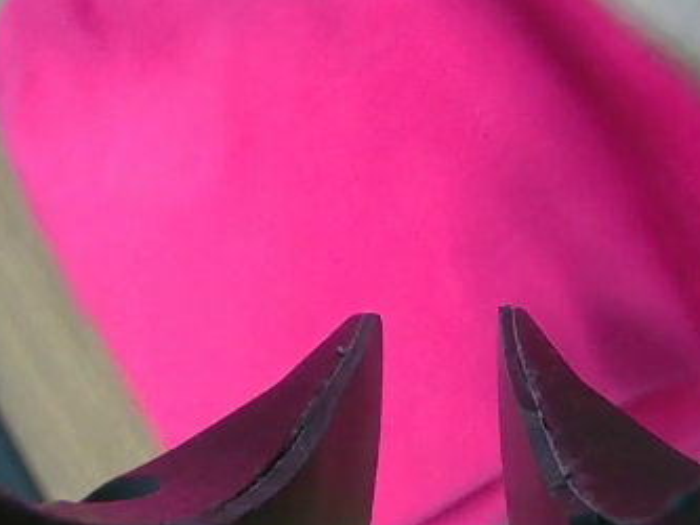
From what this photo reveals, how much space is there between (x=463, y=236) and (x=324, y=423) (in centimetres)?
11.7

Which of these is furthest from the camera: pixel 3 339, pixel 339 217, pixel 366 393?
pixel 3 339

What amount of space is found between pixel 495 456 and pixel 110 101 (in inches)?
6.61

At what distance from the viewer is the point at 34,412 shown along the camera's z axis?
44.0 centimetres

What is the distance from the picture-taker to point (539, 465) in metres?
0.080

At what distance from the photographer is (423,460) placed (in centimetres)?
23.1

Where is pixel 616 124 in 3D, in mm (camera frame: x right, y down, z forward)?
(59, -30, 176)

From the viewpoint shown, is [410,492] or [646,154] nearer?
[646,154]

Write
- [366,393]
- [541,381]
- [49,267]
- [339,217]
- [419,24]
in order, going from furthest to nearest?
[49,267] → [339,217] → [419,24] → [366,393] → [541,381]

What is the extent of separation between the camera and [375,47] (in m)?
0.209

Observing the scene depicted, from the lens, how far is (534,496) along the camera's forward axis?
2.94 inches

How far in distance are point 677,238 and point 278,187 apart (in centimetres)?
11.7

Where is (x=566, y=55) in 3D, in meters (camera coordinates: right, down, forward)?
(0.049, -0.047, 0.181)

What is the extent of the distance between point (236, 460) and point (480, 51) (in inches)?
5.16

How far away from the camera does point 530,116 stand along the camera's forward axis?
0.184 metres

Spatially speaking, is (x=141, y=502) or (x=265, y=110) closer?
(x=141, y=502)

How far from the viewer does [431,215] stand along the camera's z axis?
210 mm

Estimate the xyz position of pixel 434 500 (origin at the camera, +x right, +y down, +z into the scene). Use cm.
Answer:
(2.4, 6.6, 23.3)

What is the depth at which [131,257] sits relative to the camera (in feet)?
0.971

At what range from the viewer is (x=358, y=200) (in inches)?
8.89

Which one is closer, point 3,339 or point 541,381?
point 541,381

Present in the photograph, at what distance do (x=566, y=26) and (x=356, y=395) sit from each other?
0.361ft
